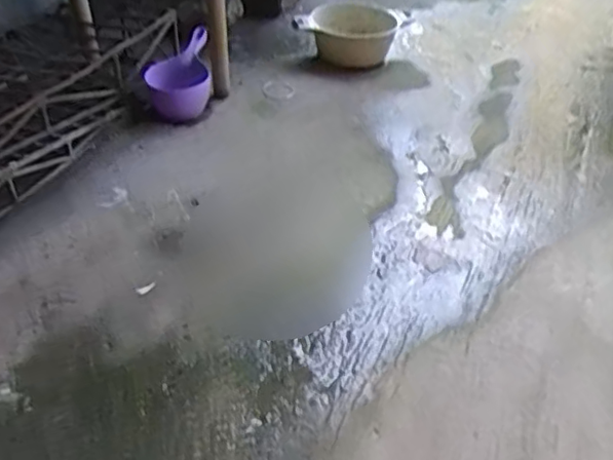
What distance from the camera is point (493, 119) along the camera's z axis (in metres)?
1.657

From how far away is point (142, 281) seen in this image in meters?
1.116

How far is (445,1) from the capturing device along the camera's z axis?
2.301m

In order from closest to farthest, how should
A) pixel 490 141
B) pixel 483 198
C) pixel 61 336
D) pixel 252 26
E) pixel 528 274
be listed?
pixel 61 336
pixel 528 274
pixel 483 198
pixel 490 141
pixel 252 26

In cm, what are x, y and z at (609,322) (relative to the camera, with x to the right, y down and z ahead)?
(50.9, 15.6, 107.1)

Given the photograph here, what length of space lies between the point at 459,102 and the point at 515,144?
0.237 m

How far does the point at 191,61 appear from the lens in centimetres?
161.5

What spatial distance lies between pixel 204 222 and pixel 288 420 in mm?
493

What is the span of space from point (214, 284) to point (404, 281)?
341 millimetres

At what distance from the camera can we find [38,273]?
111.5 centimetres

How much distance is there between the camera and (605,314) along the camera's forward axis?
108.7 centimetres

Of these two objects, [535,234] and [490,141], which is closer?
[535,234]

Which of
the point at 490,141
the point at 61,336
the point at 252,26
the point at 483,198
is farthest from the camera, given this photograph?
the point at 252,26

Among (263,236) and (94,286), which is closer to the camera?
(94,286)

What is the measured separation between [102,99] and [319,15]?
27.80 inches

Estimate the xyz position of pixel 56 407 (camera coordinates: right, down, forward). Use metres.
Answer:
(-0.356, 0.253, 0.902)

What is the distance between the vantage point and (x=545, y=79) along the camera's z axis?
1.827m

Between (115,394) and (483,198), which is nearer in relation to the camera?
(115,394)

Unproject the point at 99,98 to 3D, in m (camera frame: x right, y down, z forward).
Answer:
(-0.485, -0.308, 1.492)

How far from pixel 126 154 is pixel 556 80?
3.905 ft

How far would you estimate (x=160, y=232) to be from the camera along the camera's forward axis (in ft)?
4.044

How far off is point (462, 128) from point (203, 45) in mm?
727

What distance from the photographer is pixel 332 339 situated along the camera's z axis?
1.035m
